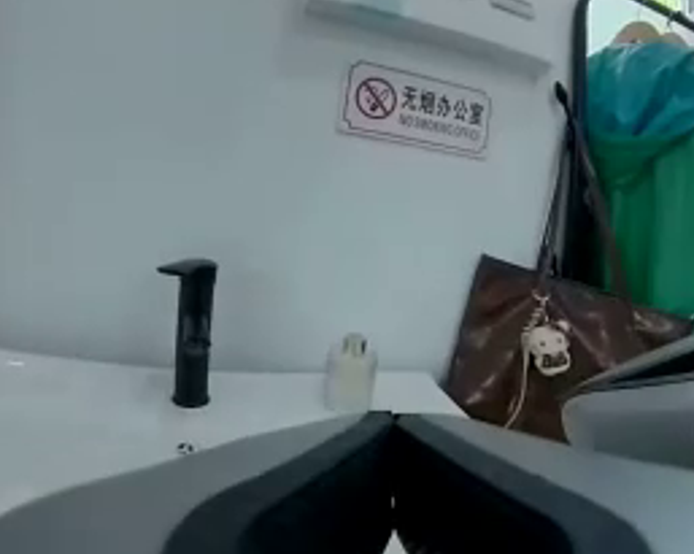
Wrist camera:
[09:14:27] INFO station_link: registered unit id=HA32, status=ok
**When you look at this photo, can you tell me which of the two, the bottle at pixel [355, 371] or pixel [384, 285], is positioned farther away from the camera that took it?**
Pixel [384, 285] is more distant.

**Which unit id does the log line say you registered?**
The registered unit id is HA32.

**Let me know the depth of pixel [554, 368]. Measure in mm. A rough figure will do.**
Somewhere near 551 mm.

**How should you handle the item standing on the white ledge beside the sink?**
Grip it gently and keep it upright.

**How far off is pixel [554, 368] from the bottle at pixel [355, 371] (mm)? A rough figure will do.**
Roughly 294 mm in a straight line.

**How much distance separates the camera from pixel [114, 406] (mm)? A rough figure will do.**
I'd say 447 mm.

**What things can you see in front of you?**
I can see a black faucet, a sink, a pale bottle, a no-smoking sign, a brown bag with a charm, and some green and blue fabric hanging up.

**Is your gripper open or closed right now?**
It looks closed.

